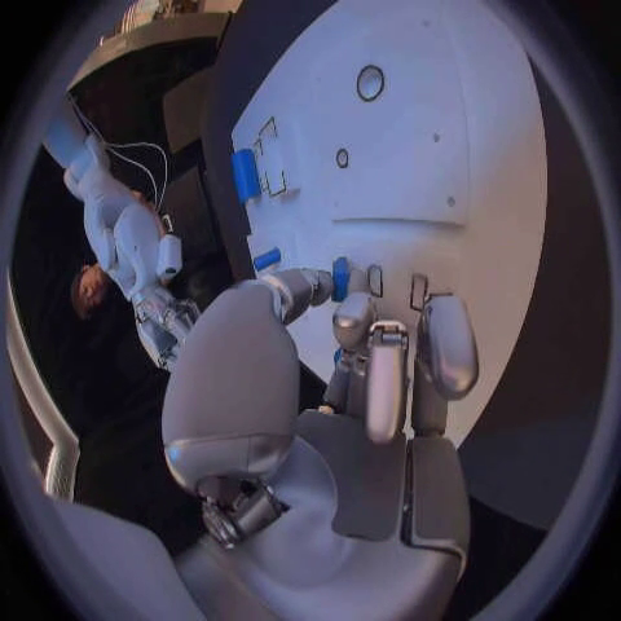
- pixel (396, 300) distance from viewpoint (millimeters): 133
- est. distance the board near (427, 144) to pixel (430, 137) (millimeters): 4
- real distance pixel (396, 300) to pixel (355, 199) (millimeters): 73
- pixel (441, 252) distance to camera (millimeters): 94
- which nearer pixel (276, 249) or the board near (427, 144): board near (427, 144)
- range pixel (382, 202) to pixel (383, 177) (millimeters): 14
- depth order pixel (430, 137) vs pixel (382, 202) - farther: pixel (382, 202)
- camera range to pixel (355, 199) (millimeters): 126
